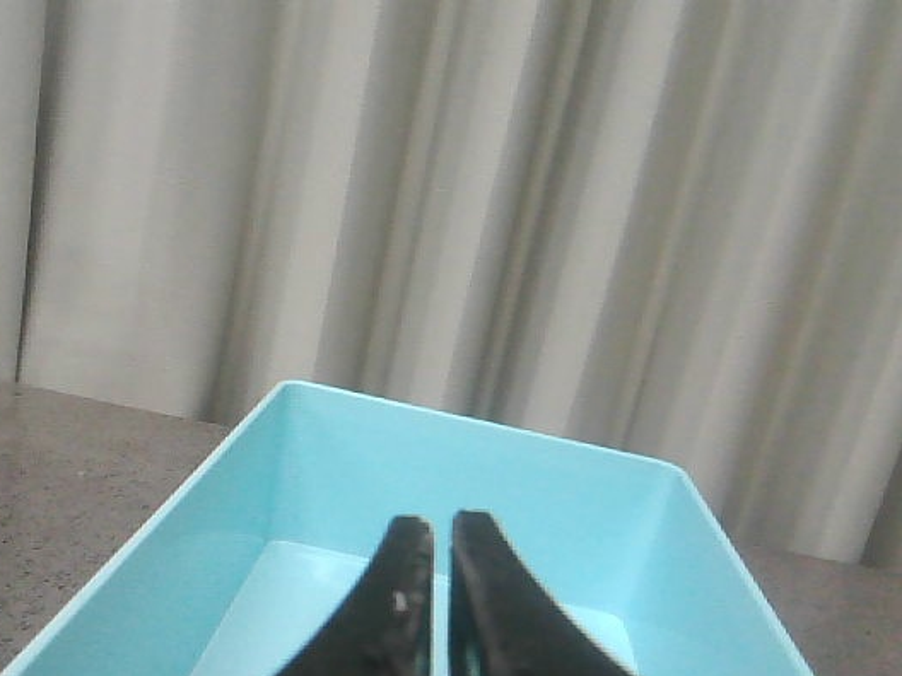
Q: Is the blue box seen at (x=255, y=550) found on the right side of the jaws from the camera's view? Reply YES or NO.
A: NO
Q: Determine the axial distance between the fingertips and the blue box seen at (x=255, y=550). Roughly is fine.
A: 32 centimeters more.
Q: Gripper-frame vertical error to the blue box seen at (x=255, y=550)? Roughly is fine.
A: It's 19 centimeters down.
